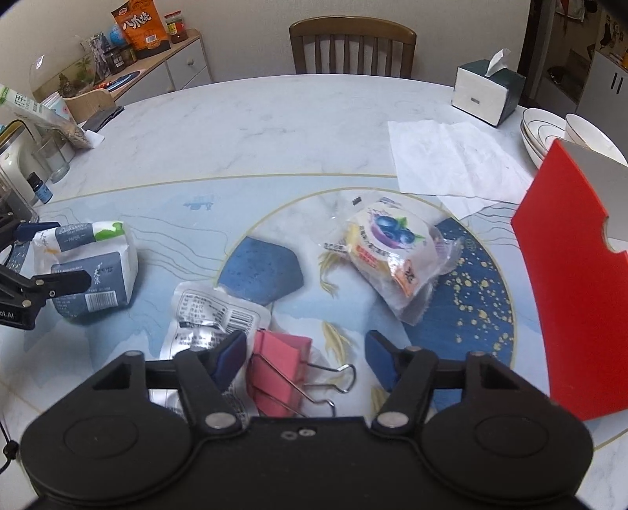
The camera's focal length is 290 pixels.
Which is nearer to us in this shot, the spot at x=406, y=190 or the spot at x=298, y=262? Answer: The nearer to the camera, of the spot at x=406, y=190 and the spot at x=298, y=262, is the spot at x=298, y=262.
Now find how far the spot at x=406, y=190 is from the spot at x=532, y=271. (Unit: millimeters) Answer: The straight-line distance between the spot at x=532, y=271 and the spot at x=406, y=190 is 148mm.
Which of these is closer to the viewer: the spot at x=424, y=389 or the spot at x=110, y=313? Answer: Of the two, the spot at x=424, y=389 and the spot at x=110, y=313, the one nearest the camera is the spot at x=424, y=389.
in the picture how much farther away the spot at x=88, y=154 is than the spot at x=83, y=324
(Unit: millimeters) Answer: With the spot at x=83, y=324 set to zero depth, the spot at x=88, y=154 sits at 185mm.
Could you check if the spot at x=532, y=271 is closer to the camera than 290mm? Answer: Yes
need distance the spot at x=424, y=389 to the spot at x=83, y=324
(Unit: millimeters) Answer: The real-world distance between the spot at x=424, y=389 and the spot at x=83, y=324 is approximately 291mm.
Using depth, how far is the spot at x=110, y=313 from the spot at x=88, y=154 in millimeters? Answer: The estimated distance from the spot at x=88, y=154 to the spot at x=110, y=313 is 388mm.
